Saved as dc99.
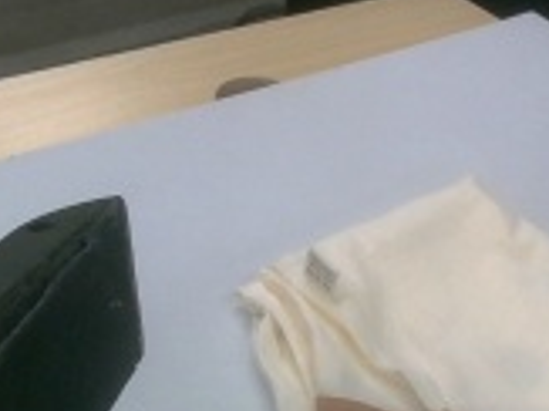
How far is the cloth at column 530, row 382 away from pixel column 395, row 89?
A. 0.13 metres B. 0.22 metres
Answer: B.
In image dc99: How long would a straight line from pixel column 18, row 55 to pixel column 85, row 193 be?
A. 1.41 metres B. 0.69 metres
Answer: A.
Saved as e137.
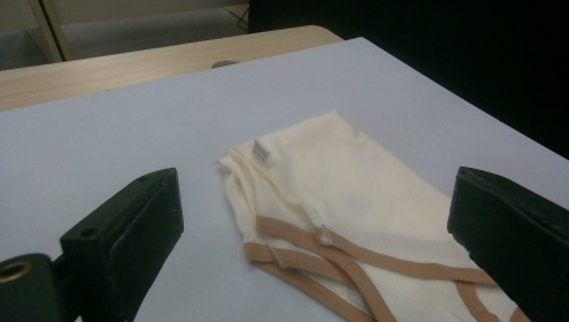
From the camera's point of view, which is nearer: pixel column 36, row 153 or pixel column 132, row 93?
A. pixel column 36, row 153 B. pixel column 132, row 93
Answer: A.
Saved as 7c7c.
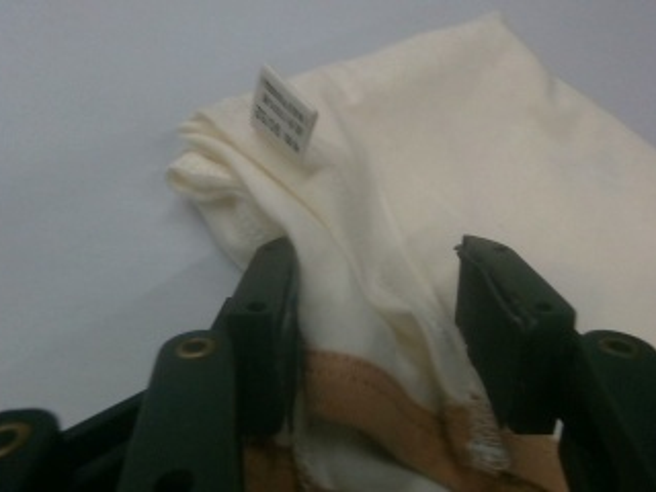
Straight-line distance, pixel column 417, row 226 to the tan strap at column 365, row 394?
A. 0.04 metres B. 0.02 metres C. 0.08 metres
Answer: A.
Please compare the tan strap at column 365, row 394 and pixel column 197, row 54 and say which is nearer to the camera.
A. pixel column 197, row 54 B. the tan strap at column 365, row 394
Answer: B.
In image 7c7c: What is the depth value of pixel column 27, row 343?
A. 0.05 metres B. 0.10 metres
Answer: B.
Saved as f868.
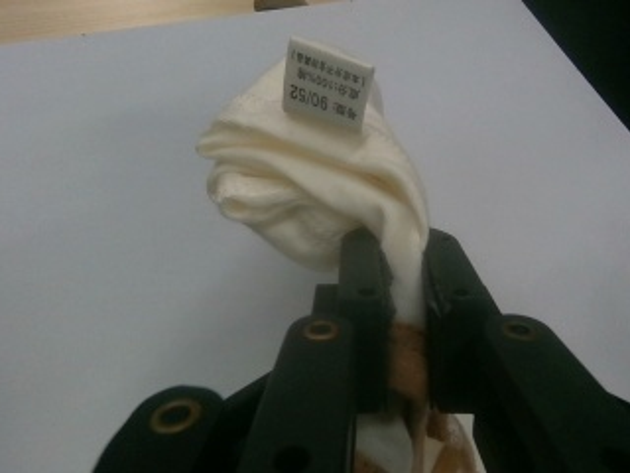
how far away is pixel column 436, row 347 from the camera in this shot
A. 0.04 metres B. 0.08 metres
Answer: B.
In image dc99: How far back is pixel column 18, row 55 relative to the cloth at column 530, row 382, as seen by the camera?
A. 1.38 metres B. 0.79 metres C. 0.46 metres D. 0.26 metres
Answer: A.
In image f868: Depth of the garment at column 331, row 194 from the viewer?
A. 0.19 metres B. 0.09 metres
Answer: B.
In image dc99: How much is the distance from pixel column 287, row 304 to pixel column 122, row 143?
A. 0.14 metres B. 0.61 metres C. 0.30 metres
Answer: A.
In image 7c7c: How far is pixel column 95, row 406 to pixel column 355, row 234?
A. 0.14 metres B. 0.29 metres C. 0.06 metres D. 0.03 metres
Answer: C.
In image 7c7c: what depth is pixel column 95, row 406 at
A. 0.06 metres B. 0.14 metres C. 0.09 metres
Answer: C.
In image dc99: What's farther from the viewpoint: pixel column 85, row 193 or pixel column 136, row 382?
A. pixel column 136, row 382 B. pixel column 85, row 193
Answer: B.
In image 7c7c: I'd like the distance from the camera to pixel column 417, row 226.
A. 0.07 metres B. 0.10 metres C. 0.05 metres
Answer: B.
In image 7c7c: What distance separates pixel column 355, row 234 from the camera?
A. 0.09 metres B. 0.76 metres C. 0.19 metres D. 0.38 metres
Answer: A.
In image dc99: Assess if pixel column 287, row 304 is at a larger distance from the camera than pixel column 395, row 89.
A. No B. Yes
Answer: A.
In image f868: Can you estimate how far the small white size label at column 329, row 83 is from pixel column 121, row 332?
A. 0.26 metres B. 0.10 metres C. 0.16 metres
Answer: C.
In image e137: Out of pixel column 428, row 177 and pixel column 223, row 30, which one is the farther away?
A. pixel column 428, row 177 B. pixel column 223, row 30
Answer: B.
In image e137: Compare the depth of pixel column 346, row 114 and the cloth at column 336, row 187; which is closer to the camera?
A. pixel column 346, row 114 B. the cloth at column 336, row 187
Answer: B.
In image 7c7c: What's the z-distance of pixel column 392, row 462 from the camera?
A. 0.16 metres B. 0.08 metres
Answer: B.
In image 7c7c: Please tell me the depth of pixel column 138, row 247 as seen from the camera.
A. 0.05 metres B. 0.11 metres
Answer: B.
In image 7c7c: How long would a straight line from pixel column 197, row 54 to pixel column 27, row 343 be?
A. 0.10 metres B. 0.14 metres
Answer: A.
